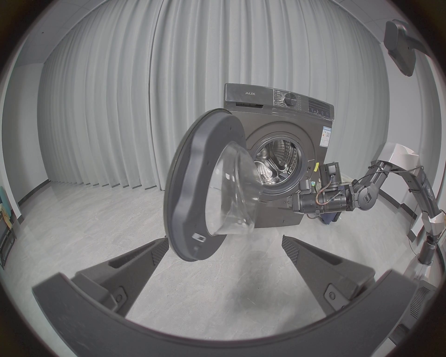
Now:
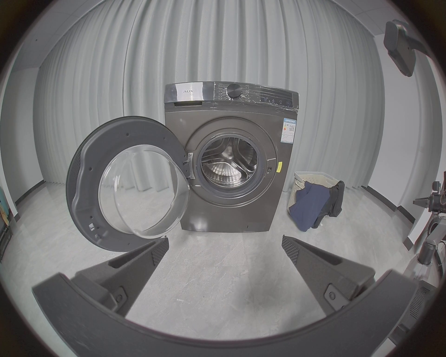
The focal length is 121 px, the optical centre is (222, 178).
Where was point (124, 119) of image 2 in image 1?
[222, 112]
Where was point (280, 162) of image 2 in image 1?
[317, 163]
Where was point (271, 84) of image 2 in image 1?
[296, 89]
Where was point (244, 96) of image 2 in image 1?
[297, 105]
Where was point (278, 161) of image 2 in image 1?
[316, 162]
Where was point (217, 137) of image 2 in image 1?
[272, 139]
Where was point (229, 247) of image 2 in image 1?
[268, 240]
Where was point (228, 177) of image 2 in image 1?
[263, 175]
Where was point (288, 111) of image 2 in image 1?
[327, 121]
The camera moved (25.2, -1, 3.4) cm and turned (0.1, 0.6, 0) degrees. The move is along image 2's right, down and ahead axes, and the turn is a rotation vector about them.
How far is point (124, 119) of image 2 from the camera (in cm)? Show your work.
Match in image 1: (222, 112)
Lens distortion: too large to triangulate
Depth by eye ≈ 24.4 cm
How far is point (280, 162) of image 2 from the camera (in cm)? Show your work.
Match in image 1: (317, 163)
Lens distortion: too large to triangulate
Depth by eye ≈ 54.5 cm
